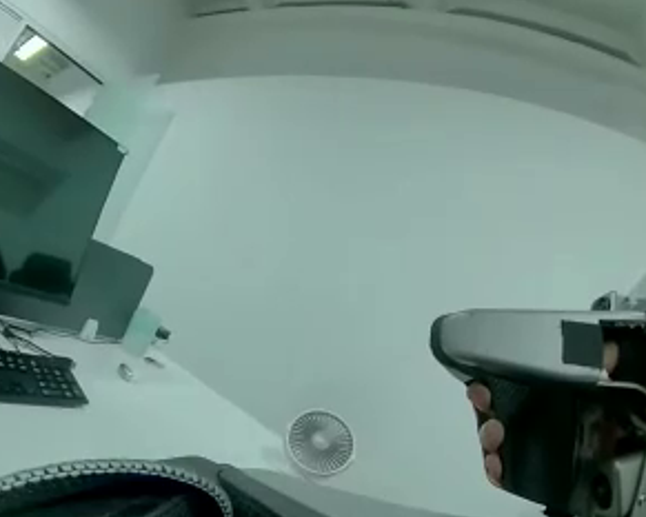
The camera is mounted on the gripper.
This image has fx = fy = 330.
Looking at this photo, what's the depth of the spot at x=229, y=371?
~1.531 m
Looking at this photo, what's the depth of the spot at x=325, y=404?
~1.375 m
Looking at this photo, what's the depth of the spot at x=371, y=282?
~1.523 m
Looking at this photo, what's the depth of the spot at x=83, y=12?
~2.076 m
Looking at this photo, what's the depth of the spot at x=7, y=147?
~0.375 m
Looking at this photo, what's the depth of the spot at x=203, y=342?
~1.622 m
